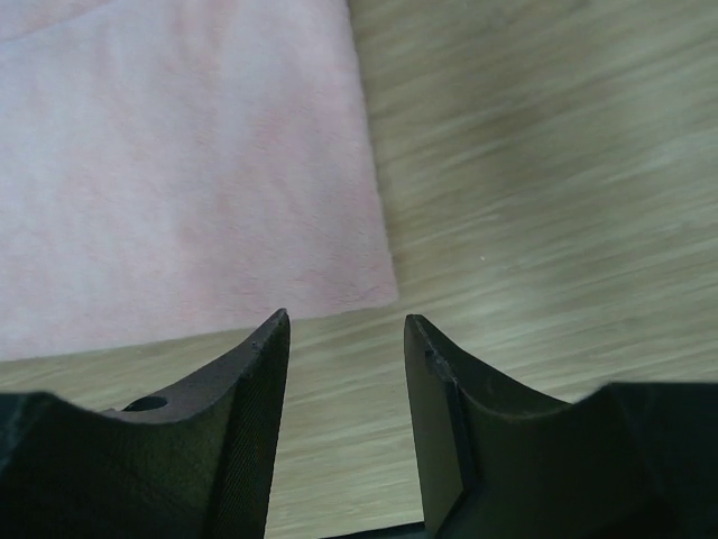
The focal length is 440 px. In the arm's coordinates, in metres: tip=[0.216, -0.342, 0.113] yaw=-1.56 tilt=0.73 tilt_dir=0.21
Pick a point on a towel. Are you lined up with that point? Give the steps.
Towel: pixel (187, 180)
Where the gripper would land if lowered straight down: (383, 277)
Offset right in the image ≈ -0.112 m
Offset up in the image ≈ 0.053 m
Image right, in the arm's axes = (cos(yaw), sin(yaw)) = (cos(-1.56), sin(-1.56)) = (0.011, -1.000)
Image up, in the arm's axes = (-sin(yaw), cos(yaw)) = (1.000, 0.011)
Move = offset right × image right + offset up × image up = -0.112 × (0.011, -1.000) + 0.053 × (1.000, 0.011) = (0.052, 0.113) m
Goal = tip + move = (0.216, -0.342) + (0.052, 0.113) = (0.268, -0.229) m
Length of the move = √(0.052² + 0.113²) = 0.124 m
Lined up (within 0.02 m)? 0.124 ≥ 0.02, so no
